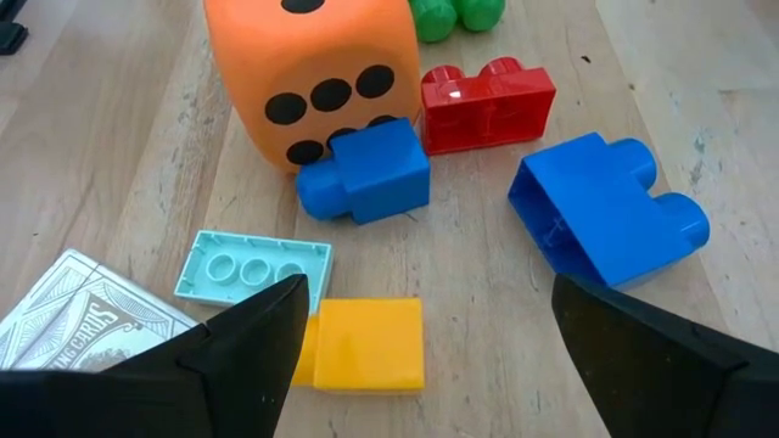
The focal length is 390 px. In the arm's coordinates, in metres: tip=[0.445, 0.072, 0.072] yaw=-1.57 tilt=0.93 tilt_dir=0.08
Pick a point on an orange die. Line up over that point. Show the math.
Orange die: pixel (309, 73)
Where the gripper would land: (431, 348)
Offset right in the image ≈ -0.041 m
Offset up in the image ≈ 0.083 m
Image right, in the arm's axes = (cos(yaw), sin(yaw)) = (cos(-1.57), sin(-1.57)) = (0.001, -1.000)
Image up, in the arm's axes = (-sin(yaw), cos(yaw)) = (1.000, 0.001)
Move = offset right × image right + offset up × image up = -0.041 × (0.001, -1.000) + 0.083 × (1.000, 0.001) = (0.083, 0.041) m
New position = tip + move = (0.445, 0.072) + (0.083, 0.041) = (0.528, 0.113) m
Distance to move = √(0.083² + 0.041²) = 0.093 m
Lined up already (within 0.02 m)? 0.093 ≥ 0.02, so no
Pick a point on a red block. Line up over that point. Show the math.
Red block: pixel (488, 108)
Where the gripper would land: (431, 348)
Offset right in the image ≈ 0.033 m
Offset up in the image ≈ 0.105 m
Image right, in the arm's axes = (cos(yaw), sin(yaw)) = (cos(-1.57), sin(-1.57)) = (0.001, -1.000)
Image up, in the arm's axes = (-sin(yaw), cos(yaw)) = (1.000, 0.001)
Move = offset right × image right + offset up × image up = 0.033 × (0.001, -1.000) + 0.105 × (1.000, 0.001) = (0.105, -0.033) m
New position = tip + move = (0.445, 0.072) + (0.105, -0.033) = (0.550, 0.039) m
Distance to move = √(0.105² + (-0.033)²) = 0.110 m
Lined up already (within 0.02 m)? 0.110 ≥ 0.02, so no
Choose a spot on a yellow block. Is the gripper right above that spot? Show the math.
Yellow block: pixel (364, 343)
Where the gripper would land: (431, 348)
Offset right in the image ≈ -0.023 m
Offset up in the image ≈ -0.006 m
Image right, in the arm's axes = (cos(yaw), sin(yaw)) = (cos(-1.57), sin(-1.57)) = (0.001, -1.000)
Image up, in the arm's axes = (-sin(yaw), cos(yaw)) = (1.000, 0.001)
Move = offset right × image right + offset up × image up = -0.023 × (0.001, -1.000) + (-0.006) × (1.000, 0.001) = (-0.006, 0.023) m
New position = tip + move = (0.445, 0.072) + (-0.006, 0.023) = (0.439, 0.095) m
Distance to move = √((-0.006)² + 0.023²) = 0.024 m
Lined up (within 0.02 m)? 0.024 ≥ 0.02, so no
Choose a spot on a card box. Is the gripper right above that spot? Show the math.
Card box: pixel (84, 323)
Where the gripper would land: (431, 348)
Offset right in the image ≈ -0.140 m
Offset up in the image ≈ 0.005 m
Image right, in the arm's axes = (cos(yaw), sin(yaw)) = (cos(-1.57), sin(-1.57)) = (0.001, -1.000)
Image up, in the arm's axes = (-sin(yaw), cos(yaw)) = (1.000, 0.001)
Move = offset right × image right + offset up × image up = -0.140 × (0.001, -1.000) + 0.005 × (1.000, 0.001) = (0.005, 0.140) m
New position = tip + move = (0.445, 0.072) + (0.005, 0.140) = (0.450, 0.212) m
Distance to move = √(0.005² + 0.140²) = 0.140 m
Lined up (within 0.02 m)? 0.140 ≥ 0.02, so no
